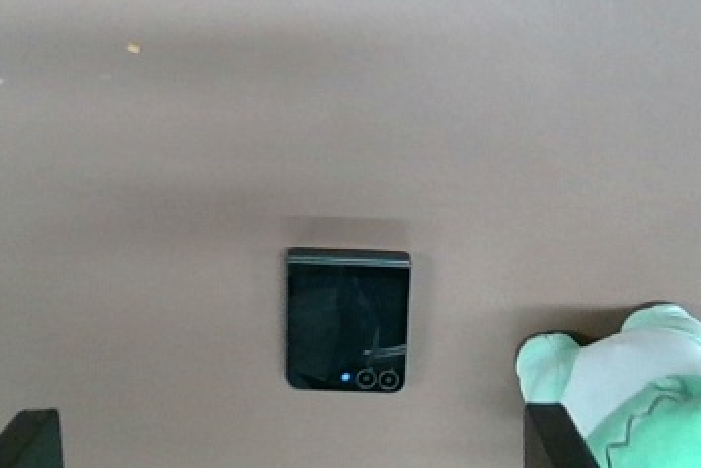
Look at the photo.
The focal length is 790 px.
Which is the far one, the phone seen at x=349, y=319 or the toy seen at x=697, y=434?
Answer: The phone.
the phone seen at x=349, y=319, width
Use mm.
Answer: 70 millimeters.
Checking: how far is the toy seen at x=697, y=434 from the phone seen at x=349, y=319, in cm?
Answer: 20 centimeters.
